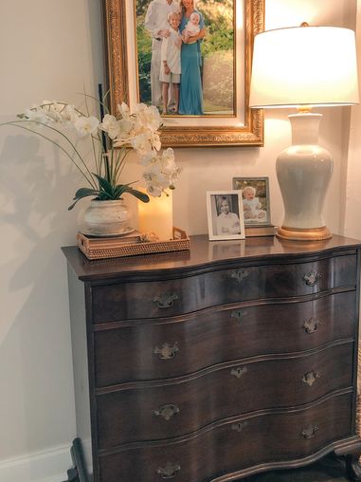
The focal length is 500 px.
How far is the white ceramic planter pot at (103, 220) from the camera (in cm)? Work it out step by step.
Edges: (79, 228), (133, 228)
Real size ~ 17.8 cm
Apparent size = 133 - 79 = 54 px
Distance from the camera = focal length * real size / apparent size = 500 * 17.8 / 54 = 164.8 cm
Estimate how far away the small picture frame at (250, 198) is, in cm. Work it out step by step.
Edges: (253, 176), (253, 226)
Real size ~ 20.5 cm
Apparent size = 226 - 176 = 50 px
Distance from the camera = focal length * real size / apparent size = 500 * 20.5 / 50 = 205.0 cm
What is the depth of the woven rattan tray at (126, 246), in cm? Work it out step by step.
Edges: (78, 246), (190, 241)
Real size ~ 36.9 cm
Apparent size = sqrt((190 - 78)**2 + (246 - 241)**2) = 112 px
Distance from the camera = focal length * real size / apparent size = 500 * 36.9 / 112 = 164.7 cm
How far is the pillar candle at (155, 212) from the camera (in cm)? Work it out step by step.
Edges: (167, 190), (167, 240)
Real size ~ 17.6 cm
Apparent size = 240 - 190 = 50 px
Distance from the camera = focal length * real size / apparent size = 500 * 17.6 / 50 = 176.0 cm
